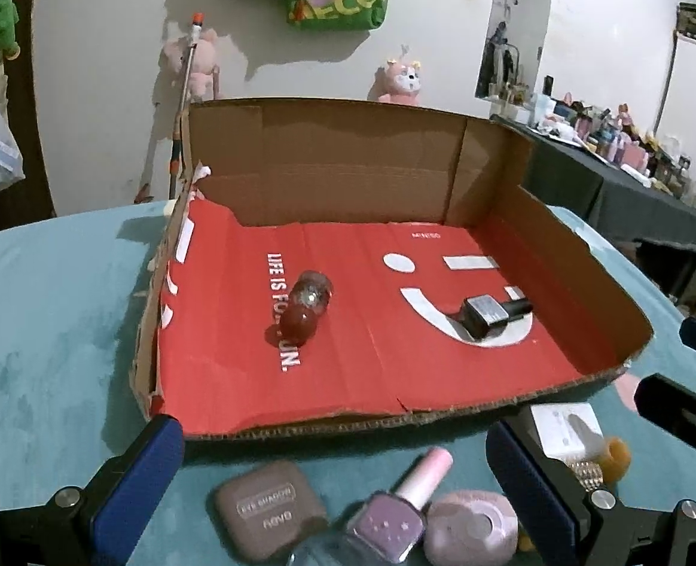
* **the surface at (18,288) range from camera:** 26.2 cm
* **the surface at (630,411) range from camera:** 23.9 cm
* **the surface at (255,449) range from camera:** 18.9 cm
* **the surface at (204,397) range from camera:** 19.4 cm
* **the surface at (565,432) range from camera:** 19.5 cm
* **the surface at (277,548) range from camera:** 13.4 cm
